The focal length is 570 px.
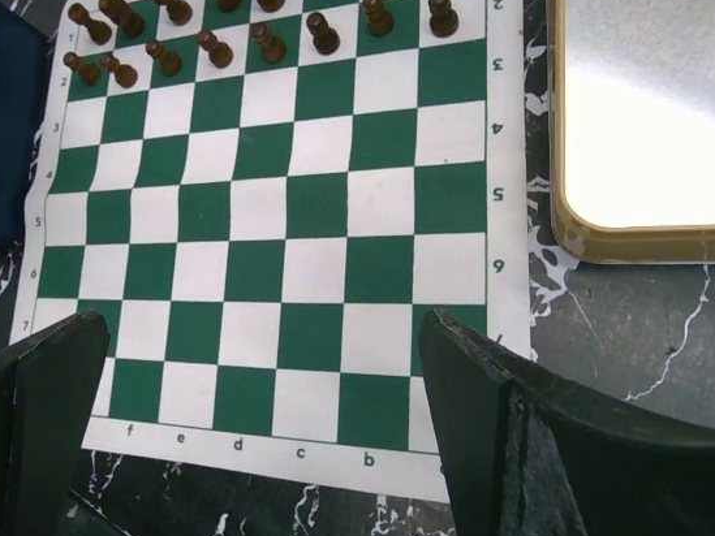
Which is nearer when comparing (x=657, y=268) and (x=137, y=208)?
(x=657, y=268)

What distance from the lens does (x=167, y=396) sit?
32.6 centimetres

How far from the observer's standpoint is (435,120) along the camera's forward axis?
0.314m

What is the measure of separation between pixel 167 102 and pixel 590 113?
257 millimetres

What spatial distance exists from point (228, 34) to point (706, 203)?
28.7 centimetres

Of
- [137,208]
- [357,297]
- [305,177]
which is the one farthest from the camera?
[137,208]

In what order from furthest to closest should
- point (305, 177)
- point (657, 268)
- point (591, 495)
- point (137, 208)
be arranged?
1. point (137, 208)
2. point (305, 177)
3. point (657, 268)
4. point (591, 495)

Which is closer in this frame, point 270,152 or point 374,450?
point 374,450

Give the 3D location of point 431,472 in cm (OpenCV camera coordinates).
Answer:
(3.5, 9.9, 28.1)

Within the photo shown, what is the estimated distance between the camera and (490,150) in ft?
0.993

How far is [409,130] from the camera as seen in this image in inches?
12.48

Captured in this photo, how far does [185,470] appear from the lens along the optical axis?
1.037ft

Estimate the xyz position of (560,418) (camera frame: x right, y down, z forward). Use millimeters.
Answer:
(27, 20, 80)

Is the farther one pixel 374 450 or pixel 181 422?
pixel 181 422

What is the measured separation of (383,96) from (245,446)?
212mm

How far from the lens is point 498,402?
0.324 feet

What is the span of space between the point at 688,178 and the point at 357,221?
0.157m

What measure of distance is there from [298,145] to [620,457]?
0.291 meters

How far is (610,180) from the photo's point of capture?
0.929 ft

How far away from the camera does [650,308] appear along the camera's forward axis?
272mm

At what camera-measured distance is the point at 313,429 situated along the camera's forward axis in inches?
11.81

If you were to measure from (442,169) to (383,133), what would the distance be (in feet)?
0.132

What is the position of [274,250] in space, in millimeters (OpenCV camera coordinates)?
(-49, -10, 325)
